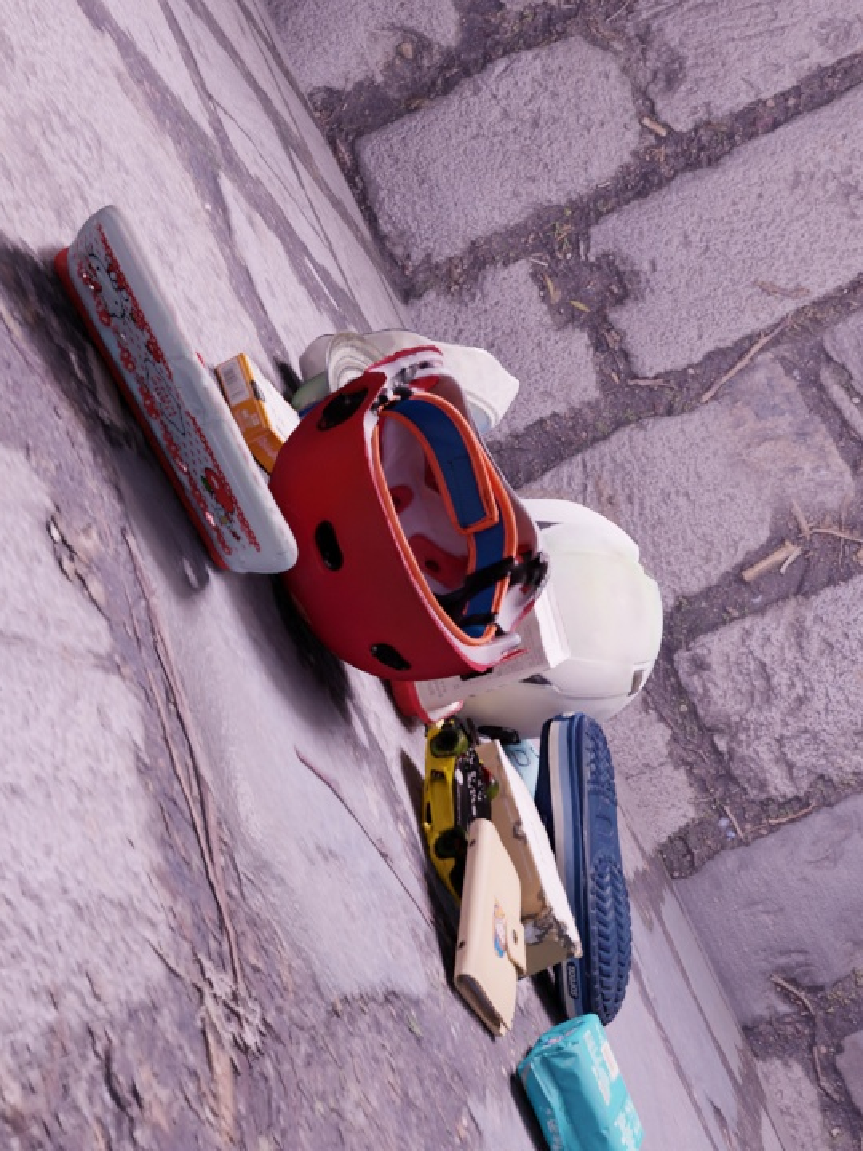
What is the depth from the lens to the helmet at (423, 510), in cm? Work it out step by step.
Edges: (332, 389), (480, 676)
Physical size across the view: about 21.0 cm
Apparent size = sqrt((480 - 332)^2 + (676 - 389)^2) = 323 px
Focal length: about 1470 px
Distance = focal length * physical size / apparent size = 1470 * 21.0 / 323 = 95.6 cm
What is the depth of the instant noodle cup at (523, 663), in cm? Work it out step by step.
Edges: (397, 712), (558, 609)
Physical size across the view: about 14.9 cm
Apparent size = sqrt((558 - 397)^2 + (712 - 609)^2) = 191 px
Distance = focal length * physical size / apparent size = 1470 * 14.9 / 191 = 114.7 cm
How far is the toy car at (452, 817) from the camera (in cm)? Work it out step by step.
Edges: (463, 721), (447, 892)
Physical size across the view: about 12.0 cm
Apparent size = sqrt((463 - 447)^2 + (892 - 721)^2) = 172 px
Distance = focal length * physical size / apparent size = 1470 * 12.0 / 172 = 102.6 cm
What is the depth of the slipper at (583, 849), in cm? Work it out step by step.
Edges: (566, 714), (603, 1023)
Physical size across the view: about 25.3 cm
Apparent size = sqrt((603 - 566)^2 + (1023 - 714)^2) = 311 px
Distance = focal length * physical size / apparent size = 1470 * 25.3 / 311 = 119.6 cm
